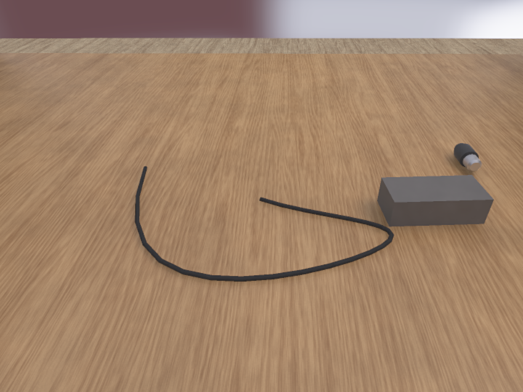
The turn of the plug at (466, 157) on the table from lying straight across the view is 88°.
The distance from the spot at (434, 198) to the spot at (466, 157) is 10.6 cm.
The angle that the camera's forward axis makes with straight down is 55°.
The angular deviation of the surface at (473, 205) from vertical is 0°.
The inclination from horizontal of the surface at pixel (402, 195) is 0°.
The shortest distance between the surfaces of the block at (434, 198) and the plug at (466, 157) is 4.4 cm.
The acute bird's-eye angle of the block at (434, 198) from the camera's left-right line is 2°.
